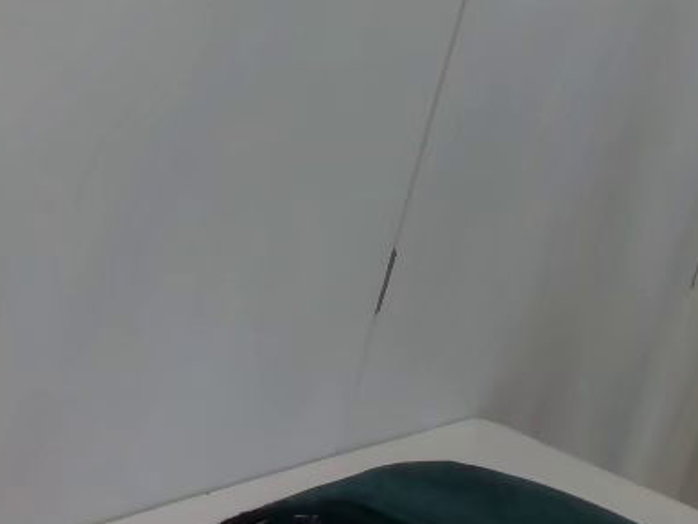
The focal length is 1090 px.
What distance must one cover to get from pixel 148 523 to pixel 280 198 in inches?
7.19

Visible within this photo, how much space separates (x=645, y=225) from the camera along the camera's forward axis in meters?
1.100

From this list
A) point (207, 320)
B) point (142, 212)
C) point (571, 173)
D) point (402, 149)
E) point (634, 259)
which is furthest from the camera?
point (634, 259)

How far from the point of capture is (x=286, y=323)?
0.615m

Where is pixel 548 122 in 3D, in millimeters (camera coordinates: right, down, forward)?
(147, -104, 821)

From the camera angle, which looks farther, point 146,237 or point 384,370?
point 384,370

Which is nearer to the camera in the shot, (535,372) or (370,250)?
(370,250)

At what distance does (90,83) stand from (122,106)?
0.022 metres

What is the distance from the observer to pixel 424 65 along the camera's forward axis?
64.6 centimetres

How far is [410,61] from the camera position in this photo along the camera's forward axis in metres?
0.632

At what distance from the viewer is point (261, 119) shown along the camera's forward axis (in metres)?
0.533

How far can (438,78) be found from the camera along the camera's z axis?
66.6 cm

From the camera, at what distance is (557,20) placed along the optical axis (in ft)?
2.552

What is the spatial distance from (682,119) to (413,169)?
1.651 feet

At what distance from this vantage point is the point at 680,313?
4.332 ft

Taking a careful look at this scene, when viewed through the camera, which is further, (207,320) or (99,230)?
(207,320)

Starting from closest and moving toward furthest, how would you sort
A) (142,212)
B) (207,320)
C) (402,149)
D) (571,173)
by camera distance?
(142,212) → (207,320) → (402,149) → (571,173)

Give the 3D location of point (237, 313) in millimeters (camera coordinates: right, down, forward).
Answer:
(-58, 27, 573)

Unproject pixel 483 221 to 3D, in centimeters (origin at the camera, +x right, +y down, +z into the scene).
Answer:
(9.6, -2.9, 78.9)

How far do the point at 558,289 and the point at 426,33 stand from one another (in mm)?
386

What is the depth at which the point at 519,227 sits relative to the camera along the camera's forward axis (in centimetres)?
84.5

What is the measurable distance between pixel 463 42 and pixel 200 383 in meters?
0.272

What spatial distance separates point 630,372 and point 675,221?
0.175 m
